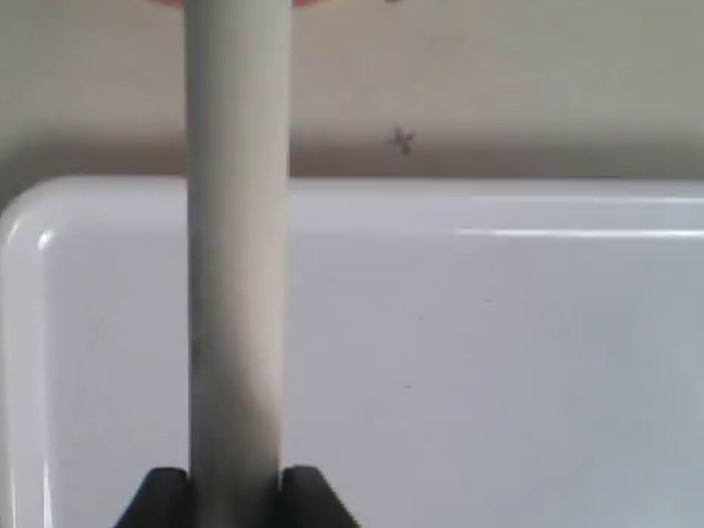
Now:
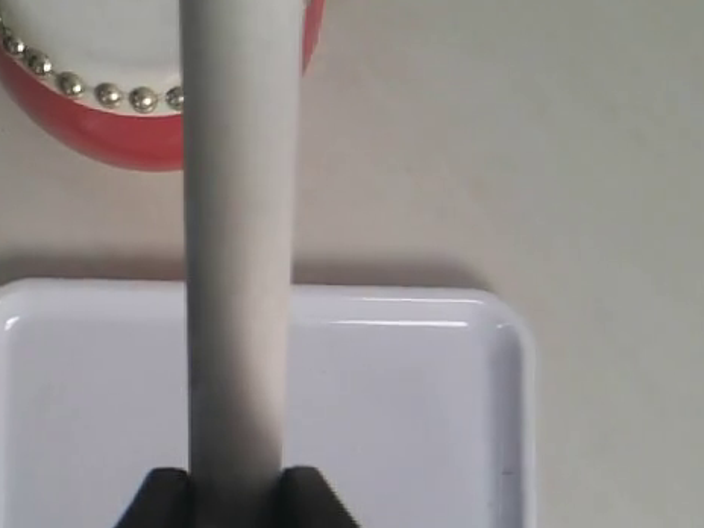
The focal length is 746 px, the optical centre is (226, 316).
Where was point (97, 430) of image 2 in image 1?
[163, 378]
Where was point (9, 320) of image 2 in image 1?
[42, 236]
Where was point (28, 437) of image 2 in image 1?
[75, 384]
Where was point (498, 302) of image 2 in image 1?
out of view
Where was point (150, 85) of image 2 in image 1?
out of view
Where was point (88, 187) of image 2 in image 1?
[148, 42]
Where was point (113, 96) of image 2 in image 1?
out of view
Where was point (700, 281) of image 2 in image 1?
out of view
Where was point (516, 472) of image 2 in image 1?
out of view
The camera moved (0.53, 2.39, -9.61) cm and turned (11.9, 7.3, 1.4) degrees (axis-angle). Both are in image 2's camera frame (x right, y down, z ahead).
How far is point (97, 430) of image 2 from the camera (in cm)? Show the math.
Match in image 1: (163, 378)
Lens distortion: small
With the camera's turn undone = (163, 378) rotated by (-11.9, -7.3, -1.4) degrees = (64, 545)
Shift in y = 545 − 430 = 115 px
Pixels from centre = 545 − 316 = 229 px
Depth = (focal length × move down − pixels from centre × move ahead) / shift = (746 × 2.39 − 229 × (-9.61)) / 115 = (1782.94 − (-2200.69)) / 115 = 3983.63 / 115 = 34.6 cm
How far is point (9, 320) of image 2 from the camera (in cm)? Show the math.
Match in image 1: (42, 236)
Lens distortion: small
With the camera's turn undone = (42, 236) rotated by (-11.9, -7.3, -1.4) degrees = (-63, 398)
Shift in y = 398 − 320 = 78 px
Pixels from centre = 398 − 316 = 82 px
Depth = (focal length × move down − pixels from centre × move ahead) / shift = (746 × 2.39 − 82 × (-9.61)) / 78 = (1782.94 − (-788.02)) / 78 = 2570.96 / 78 = 33.0 cm
